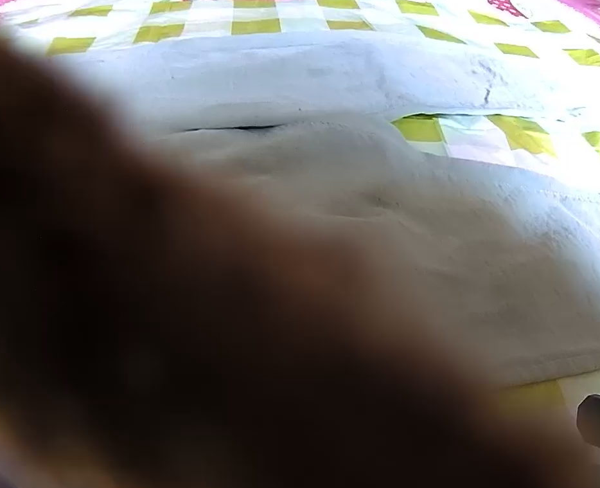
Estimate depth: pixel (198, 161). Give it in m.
0.298 m.

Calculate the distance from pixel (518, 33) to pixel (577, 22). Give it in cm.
24.8 cm.

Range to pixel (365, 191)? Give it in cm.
28.9 cm.

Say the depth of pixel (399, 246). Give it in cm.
25.5 cm.

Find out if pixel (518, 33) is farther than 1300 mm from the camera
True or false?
False.

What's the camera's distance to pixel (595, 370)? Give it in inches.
8.1 in.

